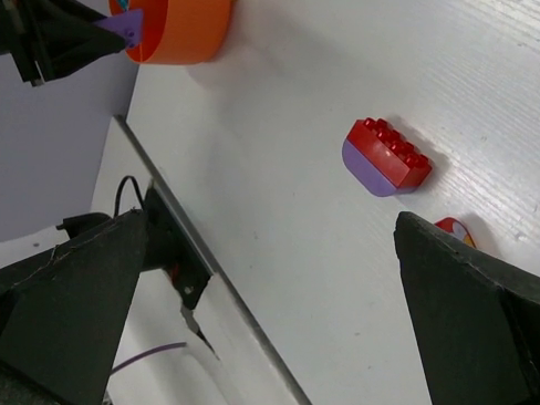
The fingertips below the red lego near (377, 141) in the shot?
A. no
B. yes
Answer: B
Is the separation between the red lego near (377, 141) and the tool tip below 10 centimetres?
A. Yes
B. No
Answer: B
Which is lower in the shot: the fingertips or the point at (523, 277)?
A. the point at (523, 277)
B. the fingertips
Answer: A
